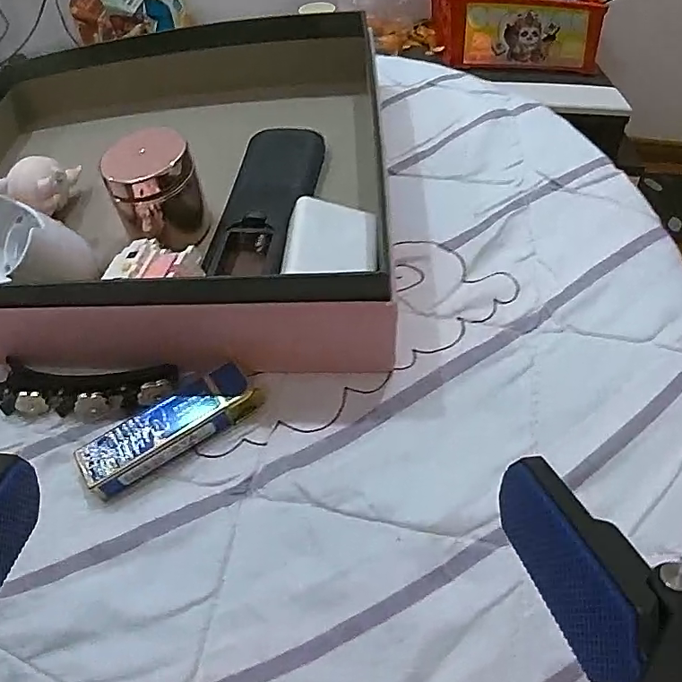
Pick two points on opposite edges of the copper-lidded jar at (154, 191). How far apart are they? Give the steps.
Actual size ≈ 4.0 cm
Opposite edges: (114, 204), (197, 178)
Apparent size = √((197 − 114)² + (204 − 178)²) = 87 px
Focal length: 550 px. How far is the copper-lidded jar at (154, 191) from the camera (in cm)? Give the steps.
Distance from the camera = focal length × actual size / apparent size = 550 × 4.0 / 87 = 25.3 cm
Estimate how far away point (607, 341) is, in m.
0.201
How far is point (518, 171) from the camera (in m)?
0.272
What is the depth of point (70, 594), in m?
0.174
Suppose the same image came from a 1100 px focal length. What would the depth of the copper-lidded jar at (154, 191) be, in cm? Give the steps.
Distance from the camera = focal length × actual size / apparent size = 1100 × 4.0 / 87 = 50.6 cm
